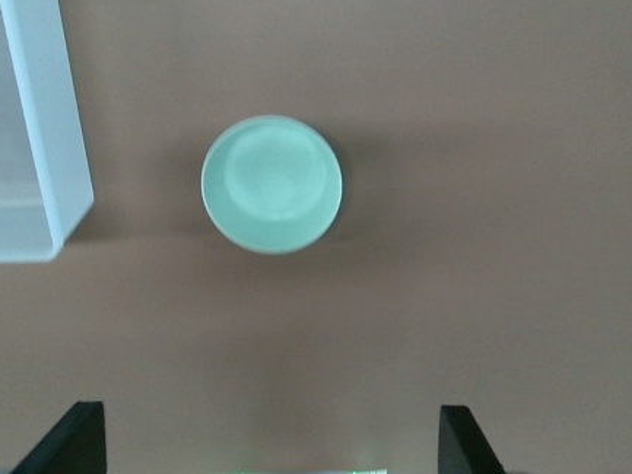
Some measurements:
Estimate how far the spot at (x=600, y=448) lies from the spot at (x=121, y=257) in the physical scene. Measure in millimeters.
558 millimeters
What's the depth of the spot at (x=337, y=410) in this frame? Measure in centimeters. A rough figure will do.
62 centimeters
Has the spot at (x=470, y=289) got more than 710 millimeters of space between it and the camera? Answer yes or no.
no
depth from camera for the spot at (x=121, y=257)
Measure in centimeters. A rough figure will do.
55 centimeters
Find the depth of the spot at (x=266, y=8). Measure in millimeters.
465 millimeters
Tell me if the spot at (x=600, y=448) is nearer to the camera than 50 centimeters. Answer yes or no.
no
